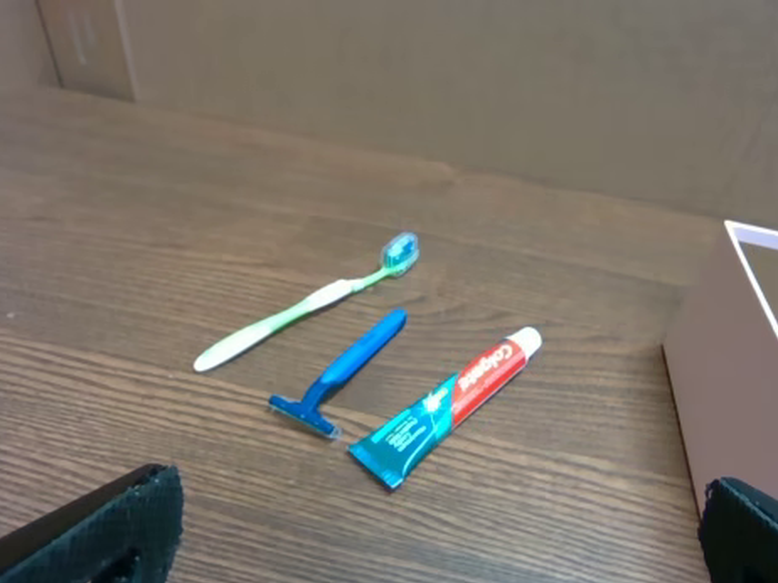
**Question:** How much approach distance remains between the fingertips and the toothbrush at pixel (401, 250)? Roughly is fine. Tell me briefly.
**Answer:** 321 mm in the pointing direction.

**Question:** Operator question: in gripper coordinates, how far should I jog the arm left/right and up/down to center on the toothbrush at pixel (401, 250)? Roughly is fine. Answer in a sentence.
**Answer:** Shift 29 mm left and 73 mm down.

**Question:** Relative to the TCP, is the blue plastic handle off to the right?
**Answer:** No.

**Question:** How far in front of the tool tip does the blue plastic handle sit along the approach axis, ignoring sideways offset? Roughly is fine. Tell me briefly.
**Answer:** 221 mm from the fingertips.

